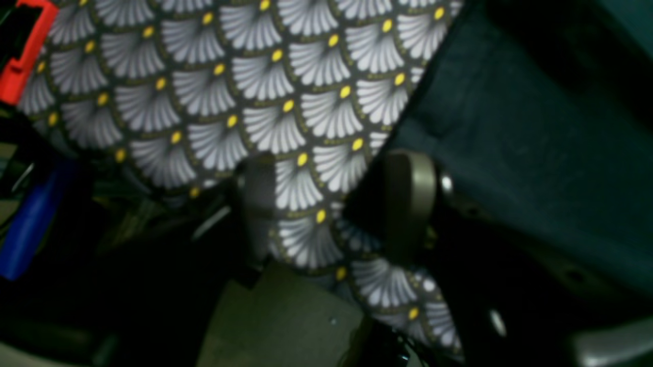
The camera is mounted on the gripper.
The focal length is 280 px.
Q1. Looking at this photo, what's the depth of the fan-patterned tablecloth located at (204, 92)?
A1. 13.8cm

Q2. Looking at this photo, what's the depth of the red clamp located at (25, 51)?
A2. 13.3cm

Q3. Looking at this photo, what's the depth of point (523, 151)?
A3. 13.4cm

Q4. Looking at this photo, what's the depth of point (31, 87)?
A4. 13.6cm

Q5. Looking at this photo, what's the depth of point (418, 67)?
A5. 14.2cm

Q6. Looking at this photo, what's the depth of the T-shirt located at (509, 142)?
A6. 13.4cm

